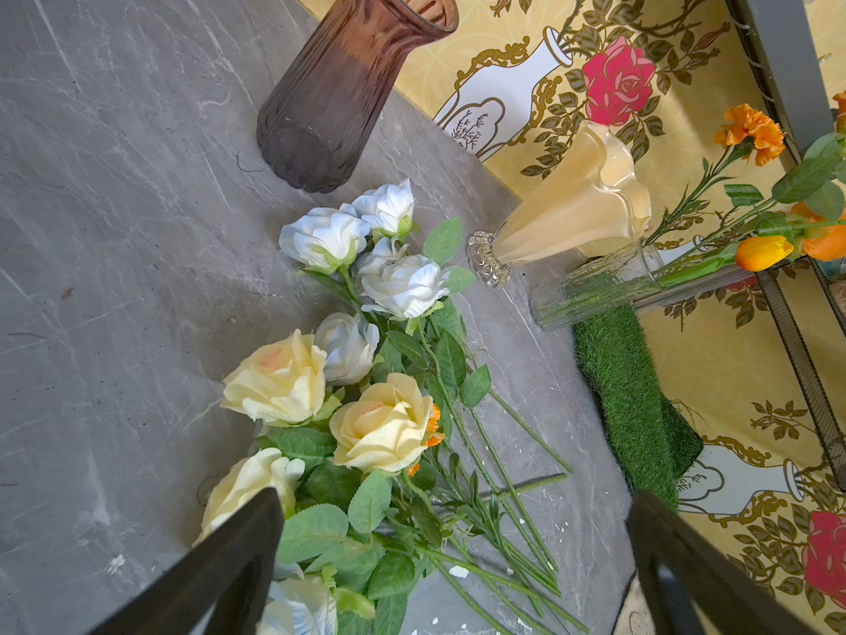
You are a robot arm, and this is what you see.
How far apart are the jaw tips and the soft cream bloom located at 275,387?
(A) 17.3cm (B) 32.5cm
A
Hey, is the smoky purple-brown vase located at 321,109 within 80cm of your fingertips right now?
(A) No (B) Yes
B
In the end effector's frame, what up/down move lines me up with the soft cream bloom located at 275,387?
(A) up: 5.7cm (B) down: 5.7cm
B
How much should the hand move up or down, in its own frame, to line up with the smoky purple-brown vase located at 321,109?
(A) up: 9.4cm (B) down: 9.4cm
A
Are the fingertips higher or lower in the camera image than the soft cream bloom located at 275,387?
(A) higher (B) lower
B
